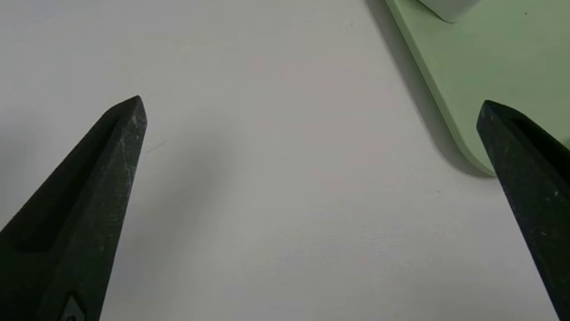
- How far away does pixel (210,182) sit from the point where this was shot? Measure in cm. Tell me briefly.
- The depth is 22.9 cm.
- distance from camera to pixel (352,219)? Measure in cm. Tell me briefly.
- Maybe 23.8 cm.
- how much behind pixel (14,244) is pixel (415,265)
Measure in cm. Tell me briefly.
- 16.5 cm more distance.
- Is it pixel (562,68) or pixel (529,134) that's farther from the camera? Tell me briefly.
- It's pixel (562,68).
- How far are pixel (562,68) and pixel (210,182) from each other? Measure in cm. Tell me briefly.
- They're about 22.2 cm apart.
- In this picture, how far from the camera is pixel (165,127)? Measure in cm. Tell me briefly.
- It's 22.9 cm away.
